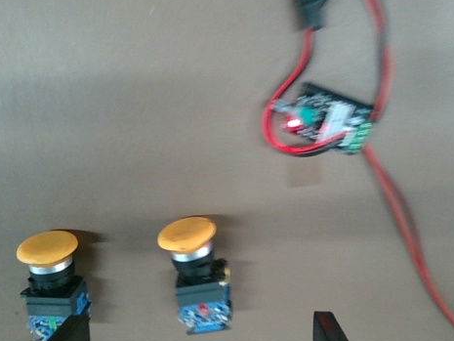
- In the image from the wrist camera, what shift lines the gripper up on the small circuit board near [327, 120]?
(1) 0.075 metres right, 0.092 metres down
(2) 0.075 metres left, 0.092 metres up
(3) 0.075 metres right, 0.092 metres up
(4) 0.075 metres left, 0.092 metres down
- 3
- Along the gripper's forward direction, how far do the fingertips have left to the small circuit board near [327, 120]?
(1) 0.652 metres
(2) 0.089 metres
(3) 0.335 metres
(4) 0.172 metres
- 2
